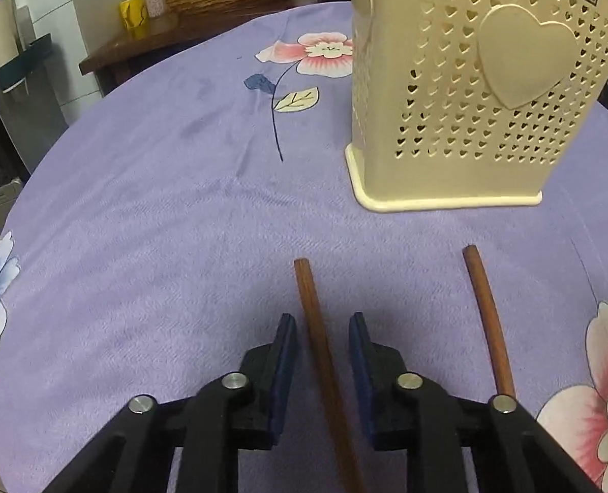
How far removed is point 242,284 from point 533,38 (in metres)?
0.17

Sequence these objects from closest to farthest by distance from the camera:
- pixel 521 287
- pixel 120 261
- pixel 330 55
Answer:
pixel 521 287
pixel 120 261
pixel 330 55

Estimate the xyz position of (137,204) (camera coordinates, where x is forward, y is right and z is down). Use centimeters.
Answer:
(17.8, -10.6, -2.6)

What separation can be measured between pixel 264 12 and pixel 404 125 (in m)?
0.63

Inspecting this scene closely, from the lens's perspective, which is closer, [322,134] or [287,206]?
[287,206]

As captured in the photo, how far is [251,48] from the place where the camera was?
0.33m

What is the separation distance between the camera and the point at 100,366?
0.12 metres

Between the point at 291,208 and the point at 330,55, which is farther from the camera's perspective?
the point at 330,55

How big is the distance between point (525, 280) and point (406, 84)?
0.12m

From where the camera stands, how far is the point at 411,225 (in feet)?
0.52

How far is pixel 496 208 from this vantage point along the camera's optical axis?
0.536 ft

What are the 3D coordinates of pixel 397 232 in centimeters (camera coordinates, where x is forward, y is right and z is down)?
(15.6, 4.8, -0.7)

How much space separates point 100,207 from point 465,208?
0.23 metres

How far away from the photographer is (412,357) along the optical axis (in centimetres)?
11.8

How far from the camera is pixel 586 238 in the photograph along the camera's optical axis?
0.479 ft

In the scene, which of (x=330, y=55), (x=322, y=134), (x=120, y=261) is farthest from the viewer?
(x=330, y=55)

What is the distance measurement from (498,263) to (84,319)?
22.2cm

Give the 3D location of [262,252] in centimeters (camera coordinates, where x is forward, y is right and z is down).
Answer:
(15.3, -2.0, 0.3)

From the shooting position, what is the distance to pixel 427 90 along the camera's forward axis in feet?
0.35

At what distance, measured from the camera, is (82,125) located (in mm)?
262

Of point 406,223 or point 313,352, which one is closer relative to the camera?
point 313,352

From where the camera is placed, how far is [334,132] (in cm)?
21.0

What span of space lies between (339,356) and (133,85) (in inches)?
14.92
